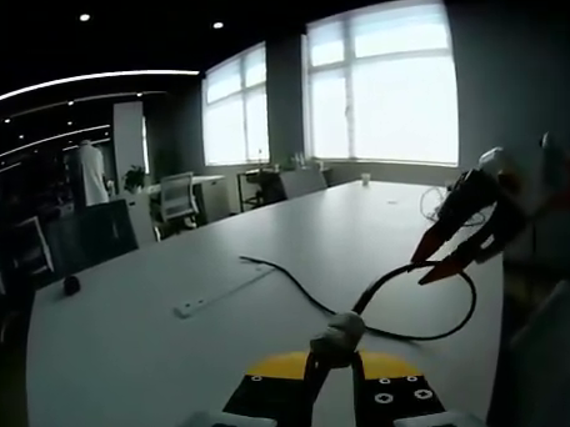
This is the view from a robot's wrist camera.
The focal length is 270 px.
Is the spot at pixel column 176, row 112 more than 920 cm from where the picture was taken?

No.

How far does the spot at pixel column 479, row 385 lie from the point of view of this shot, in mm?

237 mm.

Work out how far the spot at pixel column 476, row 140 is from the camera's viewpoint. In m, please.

1.803 m.

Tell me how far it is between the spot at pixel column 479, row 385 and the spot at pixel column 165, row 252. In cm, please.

99.5 cm.

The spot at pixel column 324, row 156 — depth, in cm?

312.0 cm.

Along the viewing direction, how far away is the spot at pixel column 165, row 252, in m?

0.918 m.

